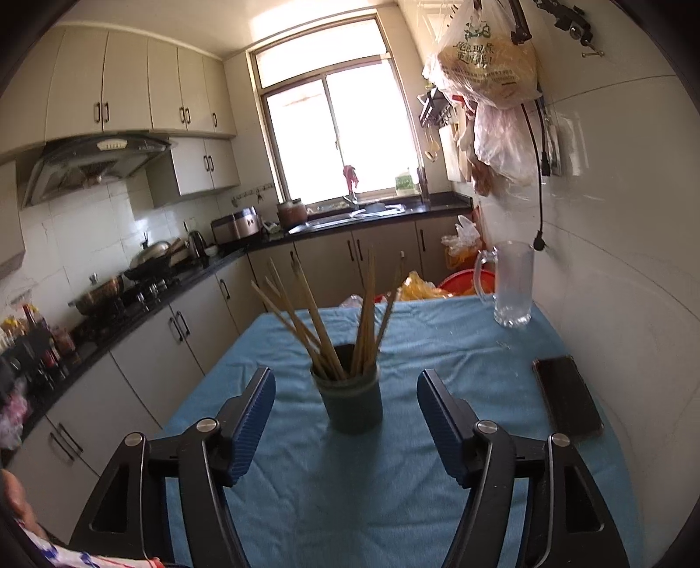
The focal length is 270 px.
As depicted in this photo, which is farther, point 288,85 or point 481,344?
point 288,85

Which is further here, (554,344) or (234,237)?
(234,237)

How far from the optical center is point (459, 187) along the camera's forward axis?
1513mm

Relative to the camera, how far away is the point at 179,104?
3.793 ft

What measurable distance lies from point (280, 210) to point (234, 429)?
2.013 metres

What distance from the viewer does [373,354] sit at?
12.44 inches

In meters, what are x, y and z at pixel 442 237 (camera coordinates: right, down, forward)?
(0.502, -0.334, 1.291)

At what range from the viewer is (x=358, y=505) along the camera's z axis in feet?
0.761

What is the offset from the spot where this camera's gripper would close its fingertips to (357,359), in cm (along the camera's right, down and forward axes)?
(1.5, 3.8, 20.9)

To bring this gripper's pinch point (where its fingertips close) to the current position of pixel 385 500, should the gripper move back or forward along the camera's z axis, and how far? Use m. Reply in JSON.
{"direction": "forward", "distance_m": 0.104}

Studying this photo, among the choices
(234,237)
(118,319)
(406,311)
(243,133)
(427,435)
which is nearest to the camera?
(427,435)

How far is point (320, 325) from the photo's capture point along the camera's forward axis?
0.324 metres

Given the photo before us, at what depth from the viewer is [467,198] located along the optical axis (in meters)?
1.358

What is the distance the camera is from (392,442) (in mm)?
306

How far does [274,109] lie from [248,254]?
1339mm

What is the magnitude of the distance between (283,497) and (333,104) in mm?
2328

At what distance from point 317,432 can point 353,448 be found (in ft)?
0.199

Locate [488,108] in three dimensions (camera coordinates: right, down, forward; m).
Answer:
(0.376, -0.508, 0.490)

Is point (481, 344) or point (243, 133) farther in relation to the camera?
point (243, 133)

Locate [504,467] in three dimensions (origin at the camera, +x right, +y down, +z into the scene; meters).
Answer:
(0.044, 0.046, 0.054)

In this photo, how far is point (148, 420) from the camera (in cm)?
81.9

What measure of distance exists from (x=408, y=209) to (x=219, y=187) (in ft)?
4.673

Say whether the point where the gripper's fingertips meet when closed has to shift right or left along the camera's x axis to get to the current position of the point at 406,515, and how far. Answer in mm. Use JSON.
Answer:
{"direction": "right", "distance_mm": 63}

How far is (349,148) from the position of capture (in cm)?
187.2

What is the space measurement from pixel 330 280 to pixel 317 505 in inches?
58.89

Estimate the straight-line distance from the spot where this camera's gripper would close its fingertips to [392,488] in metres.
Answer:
0.214

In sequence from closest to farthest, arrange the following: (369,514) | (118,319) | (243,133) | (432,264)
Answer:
(369,514), (118,319), (432,264), (243,133)
